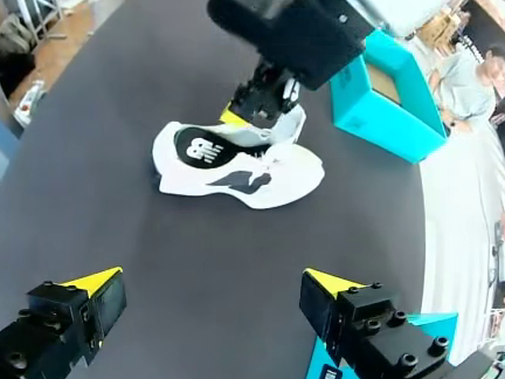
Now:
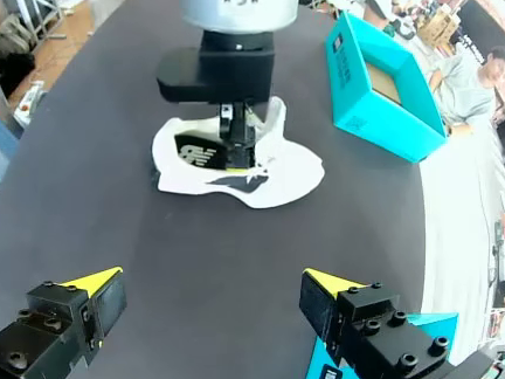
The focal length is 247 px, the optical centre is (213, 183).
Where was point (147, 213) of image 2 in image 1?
[148, 214]
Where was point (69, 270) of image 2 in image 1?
[69, 270]
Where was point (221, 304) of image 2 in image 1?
[221, 304]
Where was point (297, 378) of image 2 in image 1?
[297, 378]
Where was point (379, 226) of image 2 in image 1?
[379, 226]
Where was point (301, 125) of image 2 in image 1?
hidden
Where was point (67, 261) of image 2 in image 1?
[66, 261]
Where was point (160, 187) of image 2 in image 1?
[161, 189]
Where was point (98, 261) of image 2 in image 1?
[98, 261]
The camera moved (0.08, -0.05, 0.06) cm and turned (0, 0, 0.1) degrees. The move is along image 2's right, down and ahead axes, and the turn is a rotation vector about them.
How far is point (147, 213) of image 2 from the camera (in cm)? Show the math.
In image 1: (148, 214)
Lens distortion: small
Corrected for the turn = (148, 214) rotated by (0, 0, -0.1) degrees = (148, 214)
Disparity in x = 148 - 147 = 1 px, too small to triangulate
Depth by eye ≈ 38.2 cm
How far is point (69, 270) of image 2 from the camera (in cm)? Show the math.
In image 1: (69, 270)
Lens distortion: too large to triangulate
Depth by eye ≈ 32.7 cm
